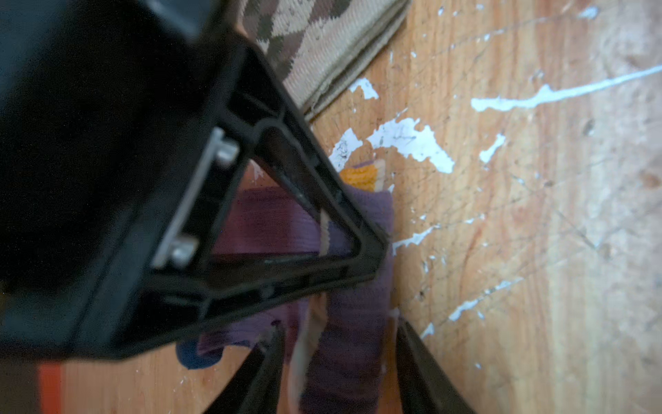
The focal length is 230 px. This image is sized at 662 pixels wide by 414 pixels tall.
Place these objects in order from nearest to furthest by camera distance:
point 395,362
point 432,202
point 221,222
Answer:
point 221,222, point 395,362, point 432,202

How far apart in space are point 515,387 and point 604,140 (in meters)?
0.082

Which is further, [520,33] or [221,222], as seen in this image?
[520,33]

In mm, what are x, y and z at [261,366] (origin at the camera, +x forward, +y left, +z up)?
(74, 24, -50)

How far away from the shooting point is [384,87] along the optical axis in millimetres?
106

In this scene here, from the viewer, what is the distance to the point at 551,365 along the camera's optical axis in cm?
7.7

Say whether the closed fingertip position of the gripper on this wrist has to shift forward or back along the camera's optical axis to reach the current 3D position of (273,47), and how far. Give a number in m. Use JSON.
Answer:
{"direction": "forward", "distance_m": 0.035}

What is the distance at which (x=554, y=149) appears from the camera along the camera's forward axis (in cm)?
7.7

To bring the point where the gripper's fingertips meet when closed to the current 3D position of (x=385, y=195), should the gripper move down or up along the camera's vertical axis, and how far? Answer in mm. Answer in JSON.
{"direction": "up", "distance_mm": 53}

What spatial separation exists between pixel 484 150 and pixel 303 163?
6.8 cm

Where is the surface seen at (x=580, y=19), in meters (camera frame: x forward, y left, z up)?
(0.073, -0.077, 0.053)

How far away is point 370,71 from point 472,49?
1.65 inches

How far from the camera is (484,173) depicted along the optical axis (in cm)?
8.7

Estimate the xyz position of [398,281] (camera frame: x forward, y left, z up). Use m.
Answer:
(0.103, -0.028, -0.034)

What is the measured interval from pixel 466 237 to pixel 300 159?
0.229ft

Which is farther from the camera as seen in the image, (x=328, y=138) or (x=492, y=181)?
(x=328, y=138)

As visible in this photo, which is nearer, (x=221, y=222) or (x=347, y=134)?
(x=221, y=222)

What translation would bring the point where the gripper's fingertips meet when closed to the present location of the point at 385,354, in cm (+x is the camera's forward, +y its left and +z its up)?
(1.2, -2.3, -1.5)

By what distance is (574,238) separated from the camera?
74 mm

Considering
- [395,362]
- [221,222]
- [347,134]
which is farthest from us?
[347,134]

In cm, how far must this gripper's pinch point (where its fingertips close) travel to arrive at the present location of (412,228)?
5.2

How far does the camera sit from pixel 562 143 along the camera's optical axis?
0.248 feet

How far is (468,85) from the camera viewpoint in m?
0.089

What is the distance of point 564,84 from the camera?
0.075 meters

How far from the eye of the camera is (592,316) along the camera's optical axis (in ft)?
0.237

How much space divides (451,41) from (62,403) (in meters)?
0.716

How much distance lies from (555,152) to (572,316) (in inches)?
1.96
